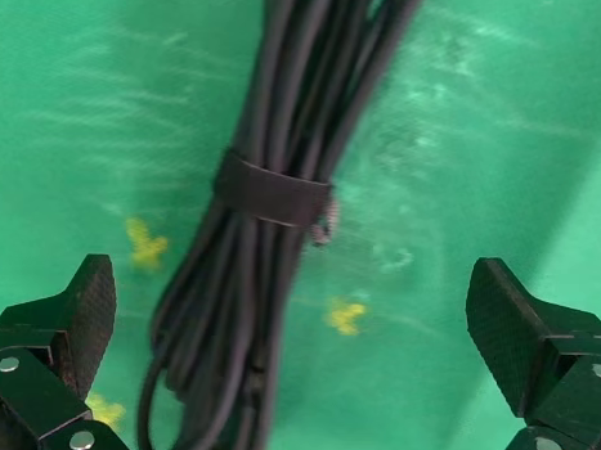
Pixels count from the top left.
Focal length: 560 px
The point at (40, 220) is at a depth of 16.6 cm.
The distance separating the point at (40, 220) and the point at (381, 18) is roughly 11.4 cm.
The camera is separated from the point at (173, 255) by 17.2 cm.
